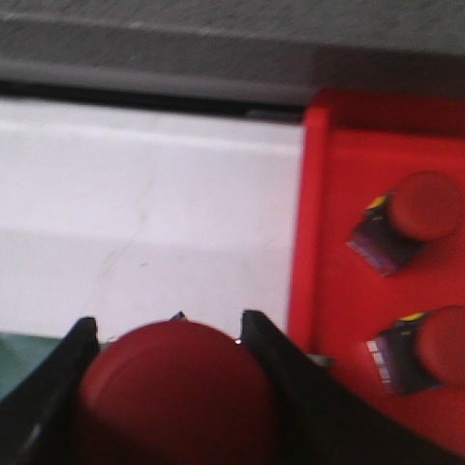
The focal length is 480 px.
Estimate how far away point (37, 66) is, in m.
0.328
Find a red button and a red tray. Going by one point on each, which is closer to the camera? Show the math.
Red button: pixel (426, 208), depth ≈ 24.6 cm
Red tray: pixel (366, 140), depth ≈ 34.3 cm
Compare the depths: 24.6 < 34.3
Closer to the camera: red button
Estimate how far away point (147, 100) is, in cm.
36.4
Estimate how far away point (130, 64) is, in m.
0.301
